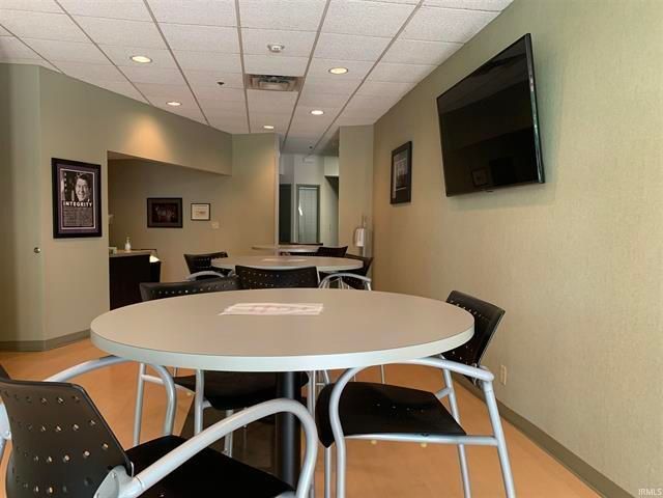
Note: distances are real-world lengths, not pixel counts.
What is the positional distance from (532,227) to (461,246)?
3.08 feet

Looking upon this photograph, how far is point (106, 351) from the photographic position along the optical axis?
1031 mm

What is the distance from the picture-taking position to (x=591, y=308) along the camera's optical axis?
6.75 ft

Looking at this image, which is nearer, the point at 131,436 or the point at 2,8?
the point at 131,436

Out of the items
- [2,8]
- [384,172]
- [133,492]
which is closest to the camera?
[133,492]

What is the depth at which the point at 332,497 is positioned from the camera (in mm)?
1903

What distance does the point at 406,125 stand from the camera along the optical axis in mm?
4777

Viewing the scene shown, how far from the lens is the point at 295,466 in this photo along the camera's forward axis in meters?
1.52

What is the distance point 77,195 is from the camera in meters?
4.43

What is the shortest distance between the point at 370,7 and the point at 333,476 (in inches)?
107

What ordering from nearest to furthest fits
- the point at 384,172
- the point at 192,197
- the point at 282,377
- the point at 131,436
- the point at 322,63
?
the point at 282,377, the point at 131,436, the point at 322,63, the point at 384,172, the point at 192,197

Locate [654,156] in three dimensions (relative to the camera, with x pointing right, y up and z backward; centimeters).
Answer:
(126, 36, -171)

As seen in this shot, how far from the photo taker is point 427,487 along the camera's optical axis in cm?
201

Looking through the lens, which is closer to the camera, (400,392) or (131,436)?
(400,392)

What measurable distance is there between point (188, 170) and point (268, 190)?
1351 millimetres

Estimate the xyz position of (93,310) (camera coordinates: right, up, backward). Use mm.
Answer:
(-2536, -658, -4695)

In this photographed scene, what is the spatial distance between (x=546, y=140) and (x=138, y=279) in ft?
16.5

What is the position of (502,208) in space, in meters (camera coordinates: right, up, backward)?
(1.11, 0.27, -2.86)

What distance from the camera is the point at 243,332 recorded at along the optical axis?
1.13 meters

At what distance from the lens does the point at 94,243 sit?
15.4 feet

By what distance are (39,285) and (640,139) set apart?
467cm

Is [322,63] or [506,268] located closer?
[506,268]

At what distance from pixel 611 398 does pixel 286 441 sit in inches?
56.5
